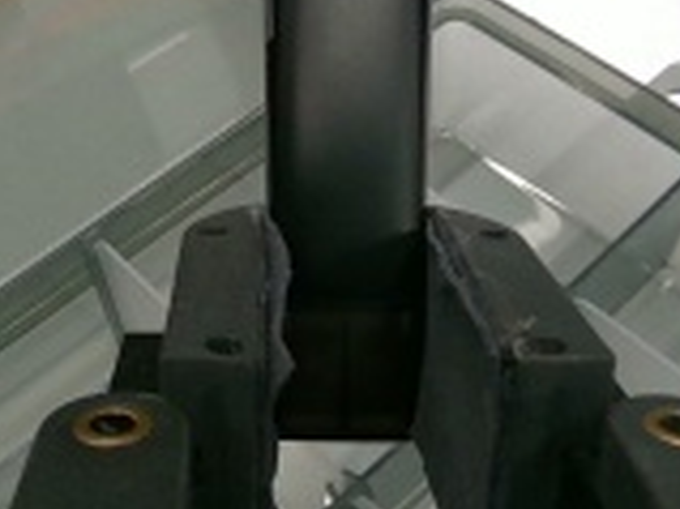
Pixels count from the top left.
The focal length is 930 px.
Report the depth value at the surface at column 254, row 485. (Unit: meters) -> 0.077 meters
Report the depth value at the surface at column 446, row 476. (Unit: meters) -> 0.092 meters
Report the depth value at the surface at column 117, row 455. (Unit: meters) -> 0.067 meters
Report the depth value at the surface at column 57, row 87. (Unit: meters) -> 0.243 meters
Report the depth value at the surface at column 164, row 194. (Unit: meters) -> 0.169 meters
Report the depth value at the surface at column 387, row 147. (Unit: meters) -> 0.095 meters
